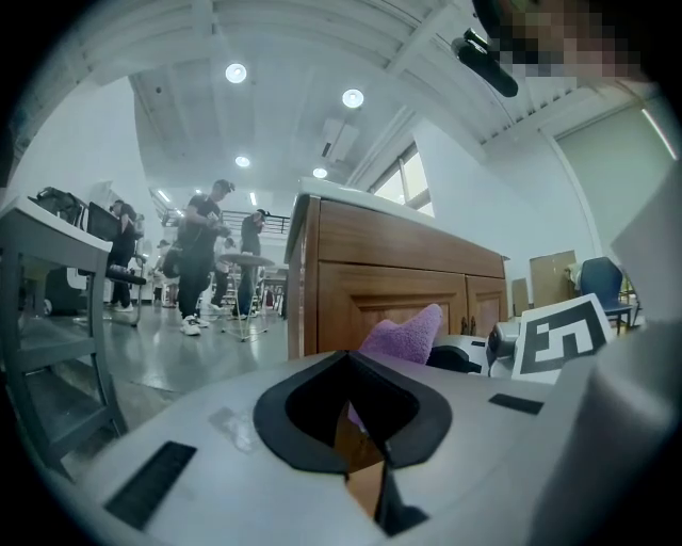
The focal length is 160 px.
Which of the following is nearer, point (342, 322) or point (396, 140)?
point (342, 322)

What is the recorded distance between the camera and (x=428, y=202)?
3117mm

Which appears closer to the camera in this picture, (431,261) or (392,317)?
(392,317)

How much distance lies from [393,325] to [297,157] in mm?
5734

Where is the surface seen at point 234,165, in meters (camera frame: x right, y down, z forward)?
(-3.390, -3.365, 3.984)

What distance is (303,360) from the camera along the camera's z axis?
0.306ft

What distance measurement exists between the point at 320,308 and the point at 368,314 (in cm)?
5.9

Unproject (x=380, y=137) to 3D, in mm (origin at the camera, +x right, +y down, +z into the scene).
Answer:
(1055, -3672, 3551)

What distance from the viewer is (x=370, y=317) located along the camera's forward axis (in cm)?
18.1

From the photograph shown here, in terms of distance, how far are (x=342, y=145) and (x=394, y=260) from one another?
5402 mm

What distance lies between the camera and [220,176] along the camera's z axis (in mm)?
4089

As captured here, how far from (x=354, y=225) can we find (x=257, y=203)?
6258mm

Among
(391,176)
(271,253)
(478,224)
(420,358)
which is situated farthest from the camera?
(271,253)

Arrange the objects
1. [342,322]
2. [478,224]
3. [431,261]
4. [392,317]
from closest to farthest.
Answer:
1. [342,322]
2. [392,317]
3. [431,261]
4. [478,224]

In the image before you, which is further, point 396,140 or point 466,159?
point 396,140

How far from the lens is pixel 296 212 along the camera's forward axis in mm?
191

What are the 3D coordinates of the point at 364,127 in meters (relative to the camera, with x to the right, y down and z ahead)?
(0.619, -3.922, 3.467)

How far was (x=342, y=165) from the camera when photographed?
190.37 inches

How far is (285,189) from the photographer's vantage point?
547.3 cm

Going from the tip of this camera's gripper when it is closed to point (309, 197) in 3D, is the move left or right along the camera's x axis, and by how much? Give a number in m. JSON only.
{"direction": "left", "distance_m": 0.044}

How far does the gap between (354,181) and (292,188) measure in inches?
90.73

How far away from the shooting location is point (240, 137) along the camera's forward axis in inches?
125.68

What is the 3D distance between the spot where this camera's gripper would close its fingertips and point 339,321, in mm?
52

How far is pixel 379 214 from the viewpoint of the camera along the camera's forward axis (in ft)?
0.647

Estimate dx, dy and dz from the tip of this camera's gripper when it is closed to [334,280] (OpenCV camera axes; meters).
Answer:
(-0.016, -0.044, 0.054)

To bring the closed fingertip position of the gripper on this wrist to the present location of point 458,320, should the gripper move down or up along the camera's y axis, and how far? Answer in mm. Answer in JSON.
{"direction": "down", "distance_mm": 31}

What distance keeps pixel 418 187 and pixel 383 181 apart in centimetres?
170.7
